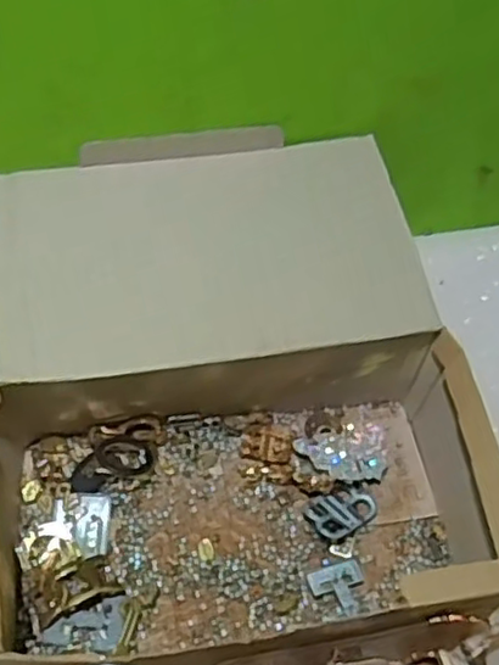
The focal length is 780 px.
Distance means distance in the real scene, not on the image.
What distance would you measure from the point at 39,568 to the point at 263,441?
195mm

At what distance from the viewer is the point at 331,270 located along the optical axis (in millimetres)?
585

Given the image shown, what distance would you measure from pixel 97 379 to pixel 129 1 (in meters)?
0.255

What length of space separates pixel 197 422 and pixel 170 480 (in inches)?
2.08

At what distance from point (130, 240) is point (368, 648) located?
337 millimetres

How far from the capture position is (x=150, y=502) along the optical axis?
575 millimetres

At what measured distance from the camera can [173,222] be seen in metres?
0.602

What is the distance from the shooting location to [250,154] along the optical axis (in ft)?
2.099

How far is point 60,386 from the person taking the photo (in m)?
0.533

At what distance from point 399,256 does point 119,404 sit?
0.778 feet

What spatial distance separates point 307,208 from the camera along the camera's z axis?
24.12 inches

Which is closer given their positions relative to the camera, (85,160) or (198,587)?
(198,587)

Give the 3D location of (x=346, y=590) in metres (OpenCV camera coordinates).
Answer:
(0.068, 0.181, 0.533)

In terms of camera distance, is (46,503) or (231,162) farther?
(231,162)

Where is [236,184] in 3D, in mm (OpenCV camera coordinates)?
(-11, -115, 623)

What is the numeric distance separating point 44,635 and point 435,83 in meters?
0.530

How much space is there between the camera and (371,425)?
62.9 centimetres

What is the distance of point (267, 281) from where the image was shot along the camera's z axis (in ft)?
1.898

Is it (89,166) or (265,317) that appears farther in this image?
(89,166)

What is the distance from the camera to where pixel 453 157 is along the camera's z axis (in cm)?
71.7

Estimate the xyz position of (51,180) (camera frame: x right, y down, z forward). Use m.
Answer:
(-0.153, -0.116, 0.605)
